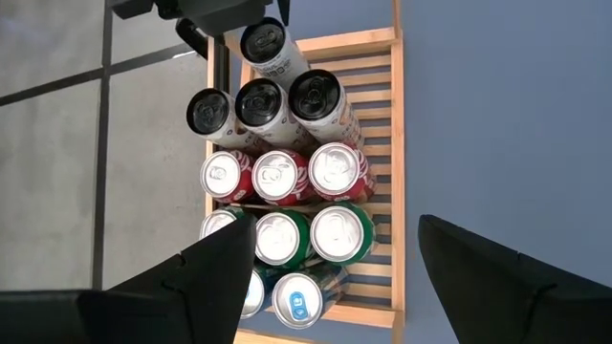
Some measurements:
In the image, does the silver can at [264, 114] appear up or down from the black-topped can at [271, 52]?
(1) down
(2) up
1
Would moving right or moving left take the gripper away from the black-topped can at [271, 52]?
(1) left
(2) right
2
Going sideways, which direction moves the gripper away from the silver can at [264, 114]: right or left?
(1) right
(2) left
1
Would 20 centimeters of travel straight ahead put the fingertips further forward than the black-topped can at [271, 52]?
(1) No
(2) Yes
1
